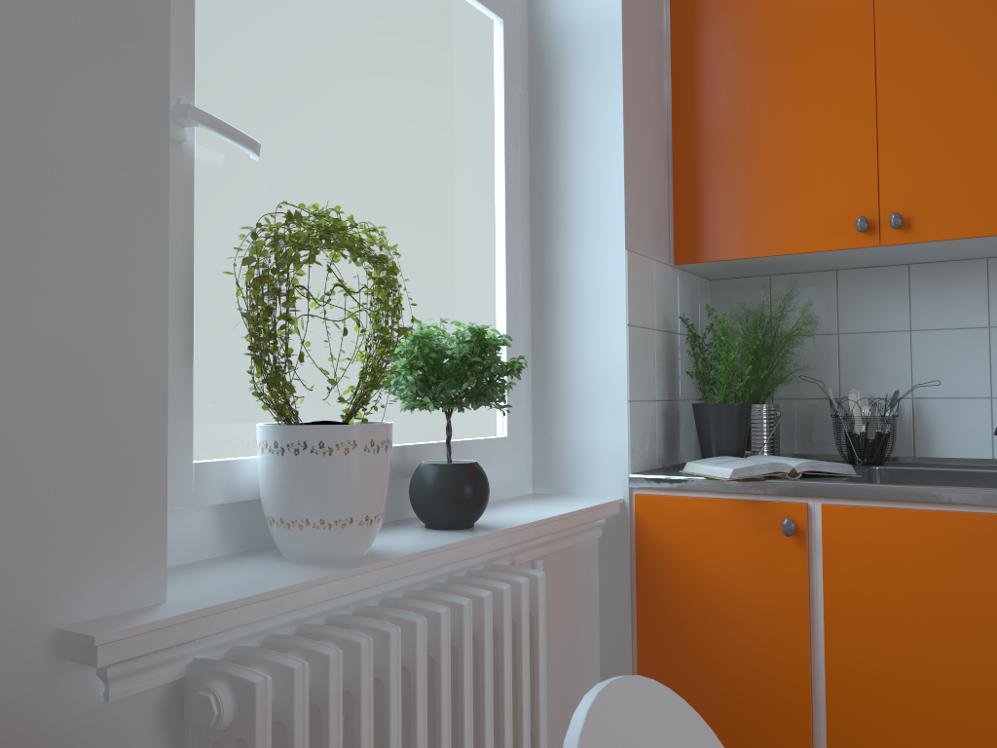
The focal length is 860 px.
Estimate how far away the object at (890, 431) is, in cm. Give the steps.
Edge pixels: (897, 405), (881, 464)
True size: about 16.2 cm
Apparent size = sqrt((897 - 881)^2 + (464 - 405)^2) = 61 px
Depth = focal length * true size / apparent size = 860 * 16.2 / 61 = 228.4 cm
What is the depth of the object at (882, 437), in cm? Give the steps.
Edge pixels: (883, 401), (877, 465)
True size: about 17.1 cm
Apparent size = sqrt((883 - 877)^2 + (465 - 401)^2) = 64 px
Depth = focal length * true size / apparent size = 860 * 17.1 / 64 = 229.8 cm
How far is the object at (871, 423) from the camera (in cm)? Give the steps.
Edge pixels: (863, 390), (863, 464)
True size: about 20.0 cm
Apparent size = 464 - 390 = 74 px
Depth = focal length * true size / apparent size = 860 * 20.0 / 74 = 232.4 cm
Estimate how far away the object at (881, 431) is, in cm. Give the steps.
Edge pixels: (880, 404), (879, 464)
True size: about 16.1 cm
Apparent size = sqrt((880 - 879)^2 + (464 - 404)^2) = 60 px
Depth = focal length * true size / apparent size = 860 * 16.1 / 60 = 230.8 cm
